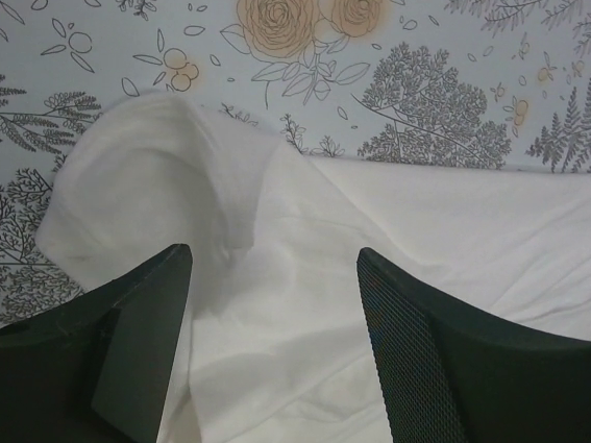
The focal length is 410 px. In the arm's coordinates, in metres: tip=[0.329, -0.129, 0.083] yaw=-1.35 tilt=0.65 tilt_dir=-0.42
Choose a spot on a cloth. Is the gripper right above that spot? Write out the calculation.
Cloth: pixel (274, 374)
Spot straight below the gripper: (218, 199)
Offset right in the picture ≈ 0.032 m
Offset up in the picture ≈ -0.128 m
Picture right, in the arm's axes = (cos(yaw), sin(yaw)) = (cos(-1.35), sin(-1.35)) = (0.219, -0.976)
Picture up, in the arm's axes = (-sin(yaw), cos(yaw)) = (0.976, 0.219)
Move = offset right × picture right + offset up × picture up = 0.032 × (0.219, -0.976) + (-0.128) × (0.976, 0.219) = (-0.118, -0.059) m
Target = tip + move = (0.329, -0.129) + (-0.118, -0.059) = (0.211, -0.188) m
Length of the move = √((-0.118)² + (-0.059)²) = 0.132 m
Lined up (within 0.02 m)? 0.132 ≥ 0.02, so no
